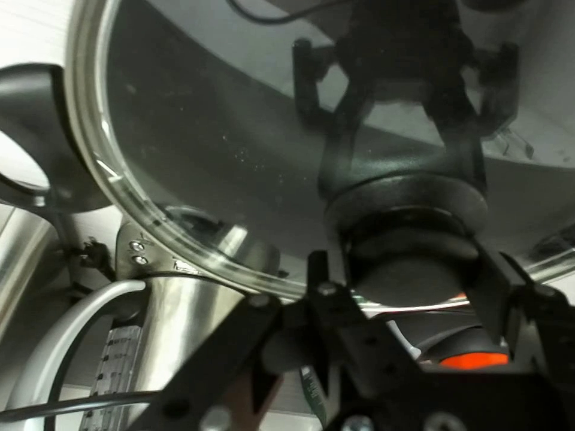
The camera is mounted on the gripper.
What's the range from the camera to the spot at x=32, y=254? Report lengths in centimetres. Somewhere near 36.7 cm.
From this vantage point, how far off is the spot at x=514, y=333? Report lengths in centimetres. 12.4 cm.
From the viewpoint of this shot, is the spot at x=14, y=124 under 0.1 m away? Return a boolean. false
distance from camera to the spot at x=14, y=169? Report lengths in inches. It's 14.3 in away.
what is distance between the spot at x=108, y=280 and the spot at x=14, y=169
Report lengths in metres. It comes to 0.166 m.
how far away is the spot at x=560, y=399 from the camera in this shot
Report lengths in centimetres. Estimated at 7.5 cm.
